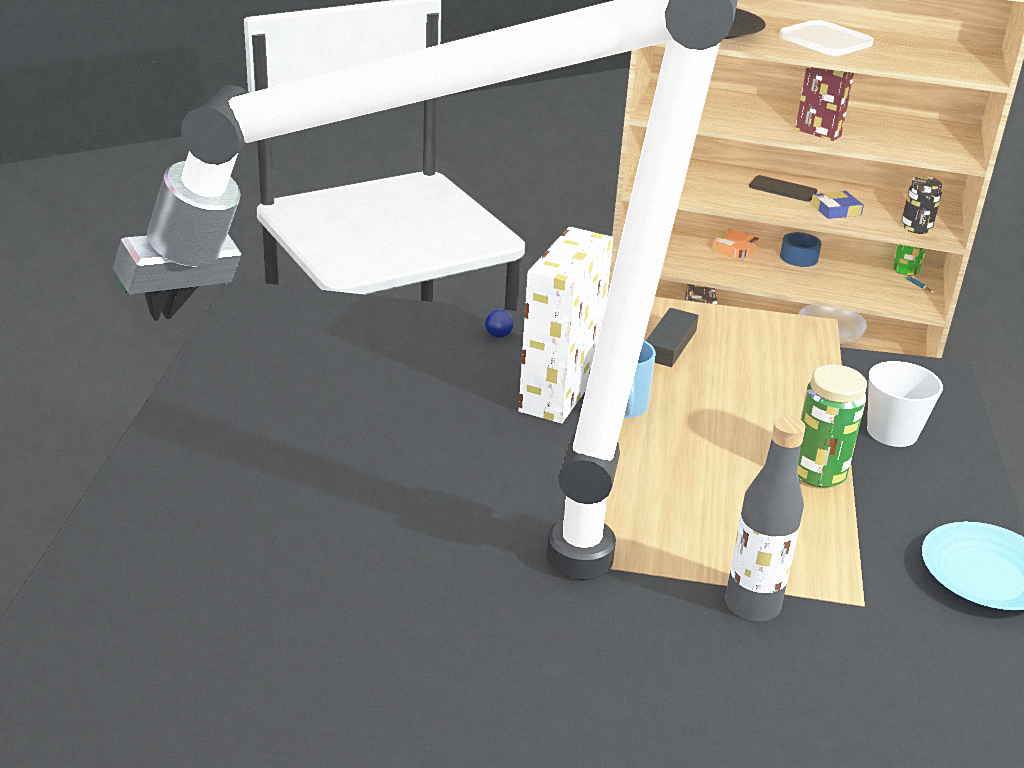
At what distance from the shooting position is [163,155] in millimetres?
4010

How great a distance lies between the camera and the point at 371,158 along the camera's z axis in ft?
13.364

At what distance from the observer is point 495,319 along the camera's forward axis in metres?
1.791

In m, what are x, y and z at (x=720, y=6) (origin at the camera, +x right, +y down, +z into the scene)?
(0.169, -0.306, 1.048)

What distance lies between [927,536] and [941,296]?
174.9cm

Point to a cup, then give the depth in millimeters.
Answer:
(896, 412), 1605 millimeters

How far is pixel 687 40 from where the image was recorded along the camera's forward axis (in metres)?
1.068

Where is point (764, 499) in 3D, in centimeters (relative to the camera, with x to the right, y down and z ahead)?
(25.0, 11.5, 128.2)

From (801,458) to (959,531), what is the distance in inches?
7.73

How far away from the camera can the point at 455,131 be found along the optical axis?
14.092 ft

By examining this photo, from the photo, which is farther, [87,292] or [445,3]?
[445,3]

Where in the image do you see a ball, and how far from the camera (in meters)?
(499,323), 1.790 meters

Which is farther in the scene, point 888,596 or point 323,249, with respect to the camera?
point 323,249

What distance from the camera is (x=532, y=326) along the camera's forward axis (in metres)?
1.587

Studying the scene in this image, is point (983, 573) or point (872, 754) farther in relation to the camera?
point (983, 573)

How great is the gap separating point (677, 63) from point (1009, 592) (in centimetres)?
71.7

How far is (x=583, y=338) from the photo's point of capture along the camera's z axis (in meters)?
1.633

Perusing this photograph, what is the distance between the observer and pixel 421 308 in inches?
73.76

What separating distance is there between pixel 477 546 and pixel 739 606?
29.3 centimetres
